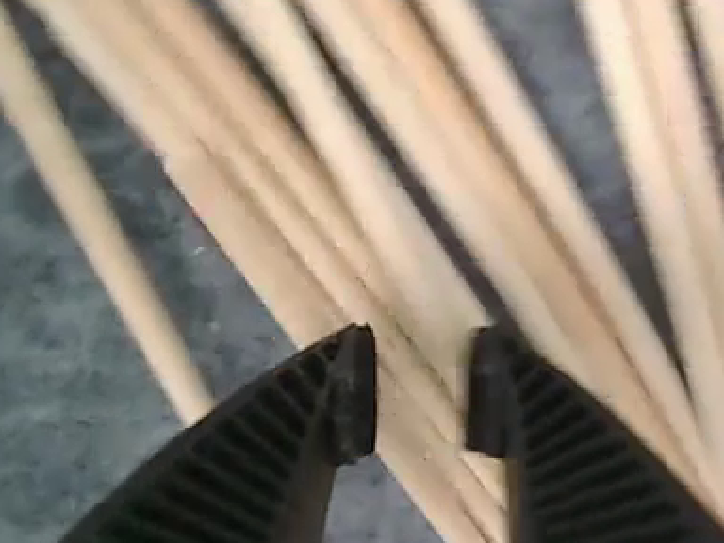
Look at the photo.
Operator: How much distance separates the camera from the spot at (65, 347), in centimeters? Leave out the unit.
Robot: 13.9
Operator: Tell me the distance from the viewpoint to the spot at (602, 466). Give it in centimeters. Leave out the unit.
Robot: 9.8
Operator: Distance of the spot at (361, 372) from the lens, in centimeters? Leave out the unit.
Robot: 11.7
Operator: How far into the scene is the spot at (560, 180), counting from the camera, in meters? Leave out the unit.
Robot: 0.119
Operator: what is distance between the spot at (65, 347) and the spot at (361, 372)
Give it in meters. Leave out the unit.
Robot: 0.051
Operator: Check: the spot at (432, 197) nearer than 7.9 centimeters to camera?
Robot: No.
